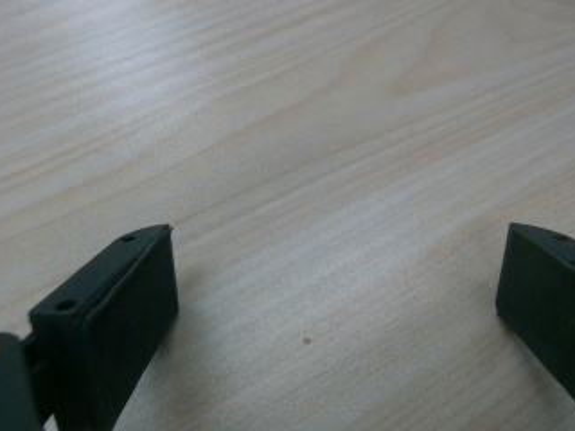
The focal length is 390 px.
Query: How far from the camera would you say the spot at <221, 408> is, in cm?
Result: 9.1 centimetres
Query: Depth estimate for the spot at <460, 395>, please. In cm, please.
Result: 9.0 centimetres
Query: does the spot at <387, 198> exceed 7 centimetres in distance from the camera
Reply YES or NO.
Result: YES
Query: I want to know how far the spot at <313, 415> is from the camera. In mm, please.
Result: 90 millimetres
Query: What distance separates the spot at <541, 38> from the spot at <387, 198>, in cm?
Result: 10.1 centimetres
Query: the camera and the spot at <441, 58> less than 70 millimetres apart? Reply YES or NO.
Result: NO
